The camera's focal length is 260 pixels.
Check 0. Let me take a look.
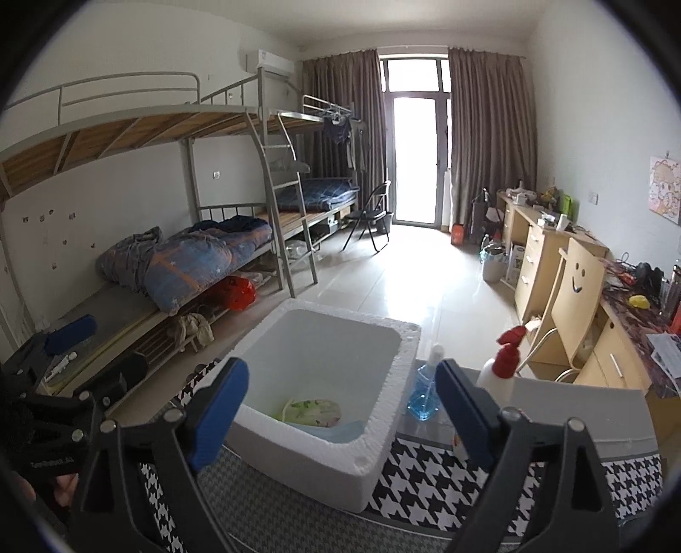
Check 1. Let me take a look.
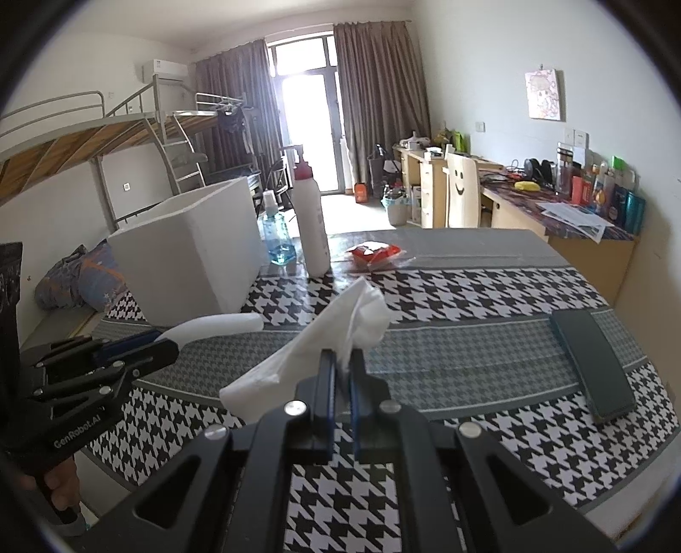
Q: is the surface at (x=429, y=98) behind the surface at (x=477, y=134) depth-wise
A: Yes.
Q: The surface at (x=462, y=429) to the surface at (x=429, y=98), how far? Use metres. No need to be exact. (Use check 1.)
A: Roughly 3.8 m in a straight line.
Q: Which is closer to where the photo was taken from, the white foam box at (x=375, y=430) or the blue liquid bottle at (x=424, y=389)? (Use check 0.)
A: Closer: the white foam box
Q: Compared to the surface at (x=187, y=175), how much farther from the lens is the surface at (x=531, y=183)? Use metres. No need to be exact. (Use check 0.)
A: I'd say 0.5 m.
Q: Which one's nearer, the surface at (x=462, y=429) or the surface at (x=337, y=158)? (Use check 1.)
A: Should be the surface at (x=462, y=429).
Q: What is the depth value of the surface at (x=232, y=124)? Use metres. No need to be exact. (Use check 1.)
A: That's 2.3 m.
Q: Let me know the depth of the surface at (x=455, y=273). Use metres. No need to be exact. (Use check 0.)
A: Roughly 2.4 m from the viewpoint.
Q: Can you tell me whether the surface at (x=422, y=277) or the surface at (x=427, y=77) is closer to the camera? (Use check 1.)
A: The surface at (x=422, y=277), it seems.
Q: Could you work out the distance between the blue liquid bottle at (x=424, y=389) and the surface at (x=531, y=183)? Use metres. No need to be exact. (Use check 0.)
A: I get 3.6 m.
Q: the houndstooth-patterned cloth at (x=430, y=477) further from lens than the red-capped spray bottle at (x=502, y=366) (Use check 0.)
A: Yes.
